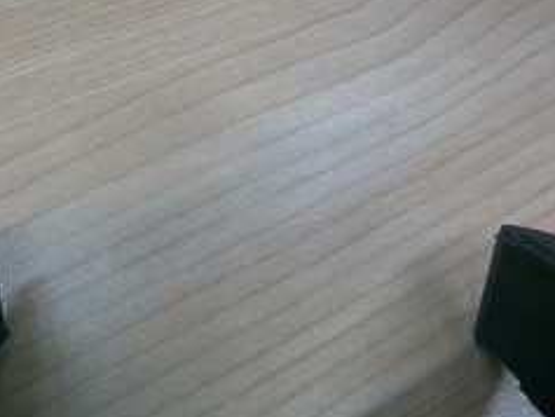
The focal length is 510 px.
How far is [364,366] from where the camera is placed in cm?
9.8

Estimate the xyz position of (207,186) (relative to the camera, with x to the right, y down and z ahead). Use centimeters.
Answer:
(-1.6, -0.5, 11.0)

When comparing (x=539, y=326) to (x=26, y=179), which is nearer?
(x=539, y=326)

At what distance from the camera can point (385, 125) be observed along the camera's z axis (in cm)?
12.5

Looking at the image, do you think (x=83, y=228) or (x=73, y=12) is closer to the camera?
(x=83, y=228)

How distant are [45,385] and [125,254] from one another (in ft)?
0.10

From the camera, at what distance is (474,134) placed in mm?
127

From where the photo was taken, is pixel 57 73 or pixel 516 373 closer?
pixel 516 373

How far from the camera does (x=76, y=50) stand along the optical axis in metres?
0.12

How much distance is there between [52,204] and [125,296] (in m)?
0.03

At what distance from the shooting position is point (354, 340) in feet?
0.33

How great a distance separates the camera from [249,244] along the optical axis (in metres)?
0.11

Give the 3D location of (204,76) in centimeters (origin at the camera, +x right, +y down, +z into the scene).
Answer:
(-1.8, -3.2, 12.4)

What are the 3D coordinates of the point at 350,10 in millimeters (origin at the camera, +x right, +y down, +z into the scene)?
(18, -52, 140)

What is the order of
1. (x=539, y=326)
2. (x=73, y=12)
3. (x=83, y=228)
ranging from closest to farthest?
(x=539, y=326)
(x=83, y=228)
(x=73, y=12)

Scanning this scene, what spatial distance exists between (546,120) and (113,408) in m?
0.12

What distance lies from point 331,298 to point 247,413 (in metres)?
0.03

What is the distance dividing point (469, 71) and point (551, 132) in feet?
0.08

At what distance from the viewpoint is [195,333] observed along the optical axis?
96 millimetres

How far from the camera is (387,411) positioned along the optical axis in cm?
9.5

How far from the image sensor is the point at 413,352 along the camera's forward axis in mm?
101

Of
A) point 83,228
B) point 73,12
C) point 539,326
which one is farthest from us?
point 73,12

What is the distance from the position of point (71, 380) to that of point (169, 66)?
0.08 metres
